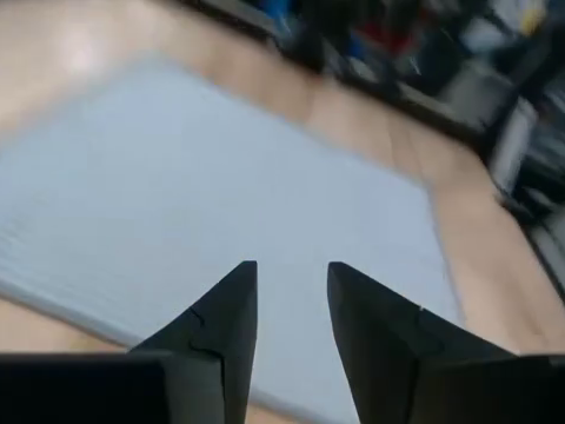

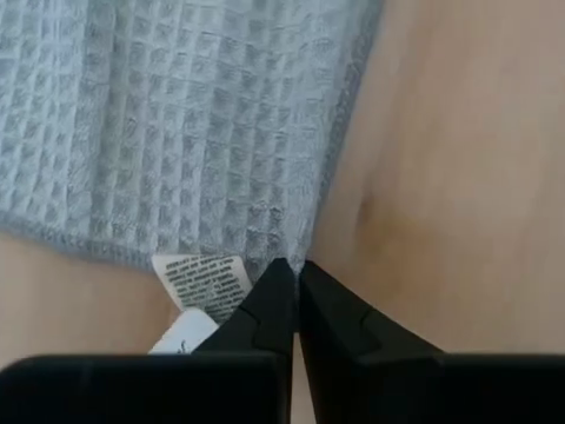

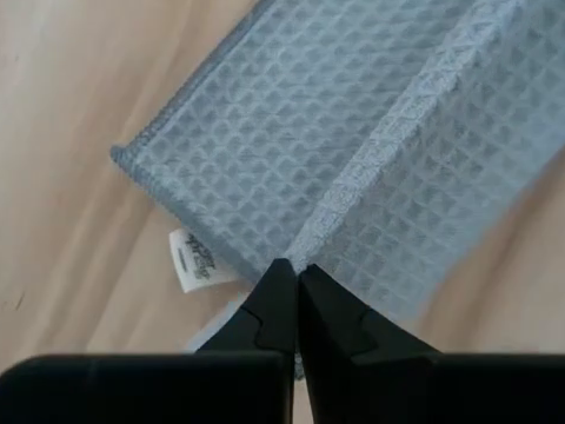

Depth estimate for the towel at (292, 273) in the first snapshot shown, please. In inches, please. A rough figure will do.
11 inches.
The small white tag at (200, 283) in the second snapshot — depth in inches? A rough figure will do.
4 inches.
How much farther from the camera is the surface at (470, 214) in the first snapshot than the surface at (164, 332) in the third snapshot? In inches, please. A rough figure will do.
14 inches.
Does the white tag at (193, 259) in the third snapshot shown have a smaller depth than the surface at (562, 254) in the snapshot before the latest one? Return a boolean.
False
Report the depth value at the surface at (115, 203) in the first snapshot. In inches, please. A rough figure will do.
10 inches.
